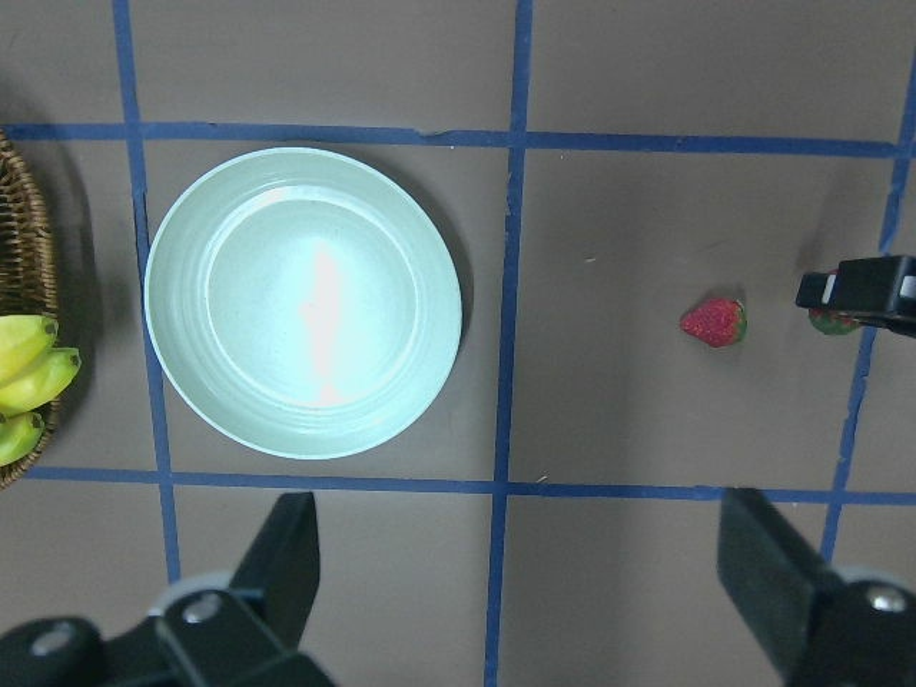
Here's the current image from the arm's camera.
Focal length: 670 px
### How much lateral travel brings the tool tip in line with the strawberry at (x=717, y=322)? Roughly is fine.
14 centimeters to the right

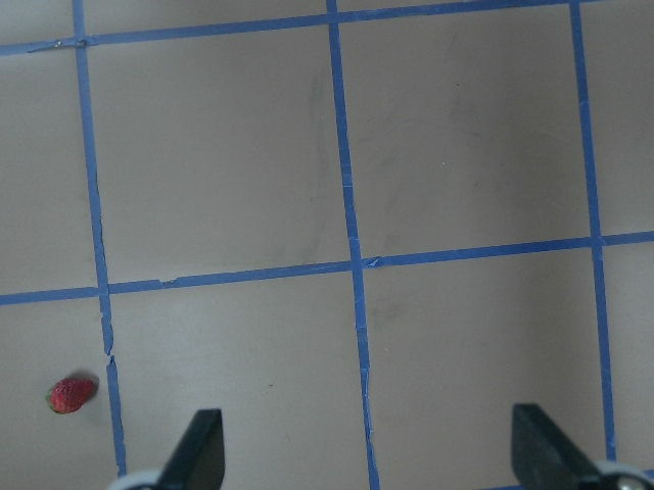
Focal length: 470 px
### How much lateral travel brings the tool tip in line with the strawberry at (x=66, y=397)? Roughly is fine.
25 centimeters to the left

